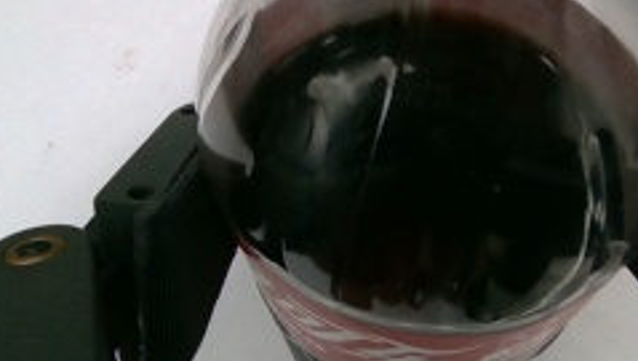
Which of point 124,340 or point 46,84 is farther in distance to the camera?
point 46,84

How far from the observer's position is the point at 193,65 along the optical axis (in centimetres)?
22.2

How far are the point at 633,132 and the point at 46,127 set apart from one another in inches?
7.75

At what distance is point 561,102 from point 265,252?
0.04 metres

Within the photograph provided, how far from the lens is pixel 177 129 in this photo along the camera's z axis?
3.76 inches

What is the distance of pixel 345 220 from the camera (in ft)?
0.23

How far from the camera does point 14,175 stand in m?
0.20

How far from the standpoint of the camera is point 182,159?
0.287ft

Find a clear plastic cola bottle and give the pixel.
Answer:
(441, 156)

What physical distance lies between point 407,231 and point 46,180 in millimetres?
169

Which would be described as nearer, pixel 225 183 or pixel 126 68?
pixel 225 183

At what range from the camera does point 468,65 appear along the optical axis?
6.3 centimetres

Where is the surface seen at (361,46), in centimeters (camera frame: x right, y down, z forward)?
(0.5, -1.5, 6.5)

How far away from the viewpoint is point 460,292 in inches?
2.78

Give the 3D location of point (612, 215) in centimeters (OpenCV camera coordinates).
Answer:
(3.7, 0.4, 7.0)

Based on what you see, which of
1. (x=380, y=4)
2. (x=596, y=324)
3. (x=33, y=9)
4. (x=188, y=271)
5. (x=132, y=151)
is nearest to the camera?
(x=380, y=4)

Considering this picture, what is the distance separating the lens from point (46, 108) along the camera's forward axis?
0.22 meters
